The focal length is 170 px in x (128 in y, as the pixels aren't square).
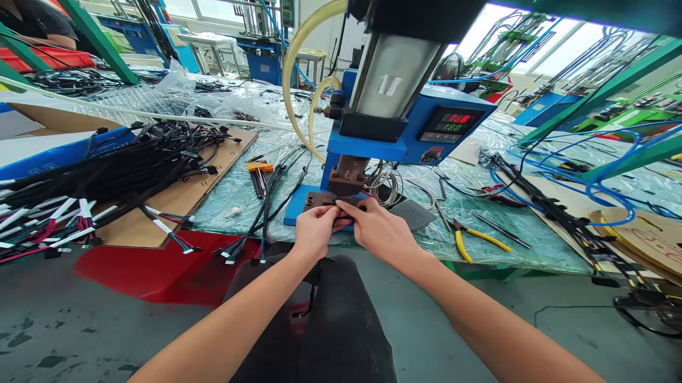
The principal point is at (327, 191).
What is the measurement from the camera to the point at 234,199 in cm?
37.3

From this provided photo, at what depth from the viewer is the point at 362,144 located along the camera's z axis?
16.8cm

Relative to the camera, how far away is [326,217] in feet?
0.888

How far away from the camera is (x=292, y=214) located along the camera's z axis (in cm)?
33.7

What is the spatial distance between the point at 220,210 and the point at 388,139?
0.357 meters

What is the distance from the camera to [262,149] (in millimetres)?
546

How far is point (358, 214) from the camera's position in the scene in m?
0.269

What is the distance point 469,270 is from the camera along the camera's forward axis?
1.012 metres

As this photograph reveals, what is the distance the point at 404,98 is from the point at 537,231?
22.97 inches

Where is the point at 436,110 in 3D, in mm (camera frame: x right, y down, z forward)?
(113, -112, 173)

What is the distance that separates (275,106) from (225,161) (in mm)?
580

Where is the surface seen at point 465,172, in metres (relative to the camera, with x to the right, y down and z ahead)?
(0.485, -0.085, 0.588)

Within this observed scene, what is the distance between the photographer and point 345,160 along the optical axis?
23.2 cm

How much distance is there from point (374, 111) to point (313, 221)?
0.209 m

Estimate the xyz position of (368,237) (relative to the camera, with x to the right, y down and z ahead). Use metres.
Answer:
(0.059, 0.090, 0.242)

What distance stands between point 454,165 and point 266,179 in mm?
657

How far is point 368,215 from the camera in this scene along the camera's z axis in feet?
0.848
